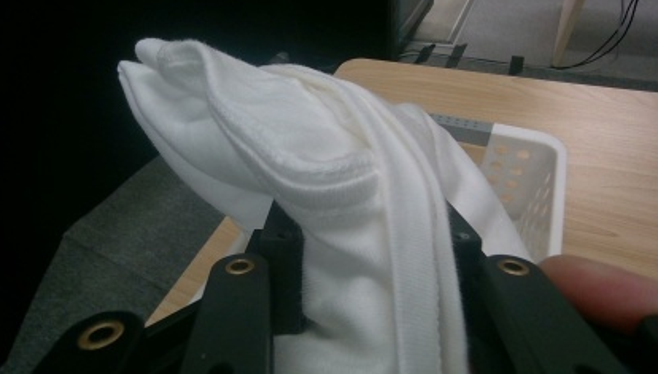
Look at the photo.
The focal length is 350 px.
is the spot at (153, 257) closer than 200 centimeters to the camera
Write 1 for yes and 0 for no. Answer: 1
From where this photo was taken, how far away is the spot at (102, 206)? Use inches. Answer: 48.8 inches
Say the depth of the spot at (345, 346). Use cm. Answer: 7.4 centimeters
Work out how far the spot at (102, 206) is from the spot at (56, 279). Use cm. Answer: 28.0 centimeters
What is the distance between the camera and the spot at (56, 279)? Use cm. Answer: 107.1 centimeters
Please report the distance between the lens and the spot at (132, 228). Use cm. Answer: 116.2 centimeters
